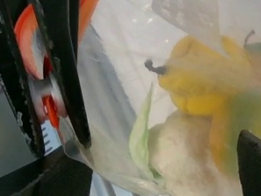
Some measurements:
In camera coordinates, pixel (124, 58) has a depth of 42.9 cm.
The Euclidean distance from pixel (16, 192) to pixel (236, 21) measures 32.1 cm.
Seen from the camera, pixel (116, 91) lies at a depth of 42.6 cm.
